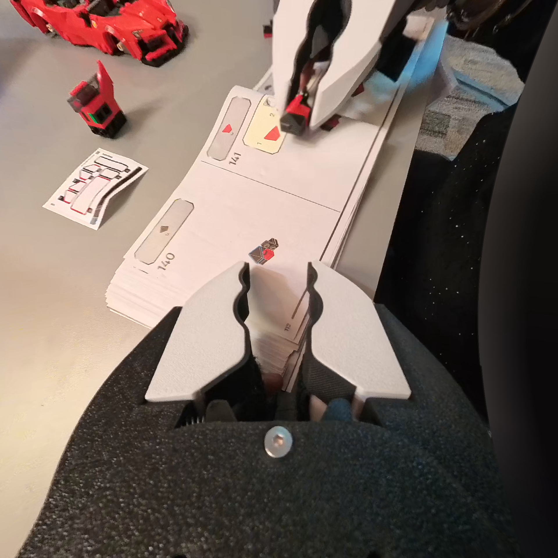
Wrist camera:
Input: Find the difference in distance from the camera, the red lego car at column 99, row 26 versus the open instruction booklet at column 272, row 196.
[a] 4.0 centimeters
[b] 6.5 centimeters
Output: a
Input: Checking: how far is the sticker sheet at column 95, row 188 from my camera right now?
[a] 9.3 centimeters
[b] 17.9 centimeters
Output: b
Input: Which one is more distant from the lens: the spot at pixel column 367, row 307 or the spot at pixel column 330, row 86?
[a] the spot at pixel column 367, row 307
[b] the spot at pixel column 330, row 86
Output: b
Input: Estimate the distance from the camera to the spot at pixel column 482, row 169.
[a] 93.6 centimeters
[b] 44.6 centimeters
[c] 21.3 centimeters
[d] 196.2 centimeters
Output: c
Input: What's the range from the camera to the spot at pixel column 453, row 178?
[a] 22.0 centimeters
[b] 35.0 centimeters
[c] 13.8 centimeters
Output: a
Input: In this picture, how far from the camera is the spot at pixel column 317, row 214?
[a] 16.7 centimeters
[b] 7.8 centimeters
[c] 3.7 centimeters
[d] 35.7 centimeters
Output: a
